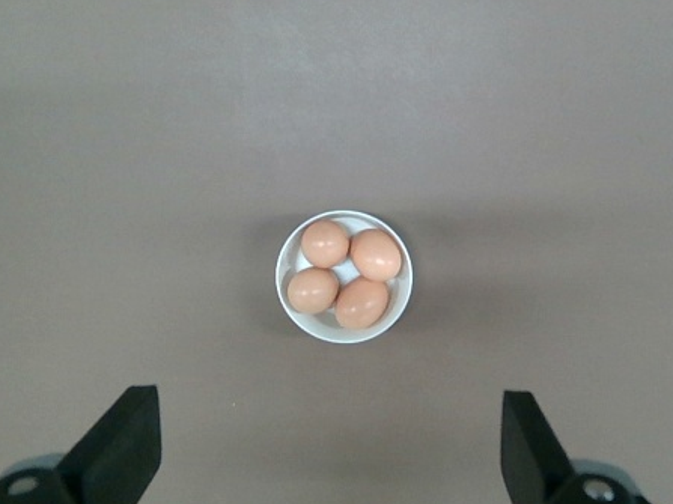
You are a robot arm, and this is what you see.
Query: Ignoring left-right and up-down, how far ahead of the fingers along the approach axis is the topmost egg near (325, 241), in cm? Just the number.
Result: 33.6
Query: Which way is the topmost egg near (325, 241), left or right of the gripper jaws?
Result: left
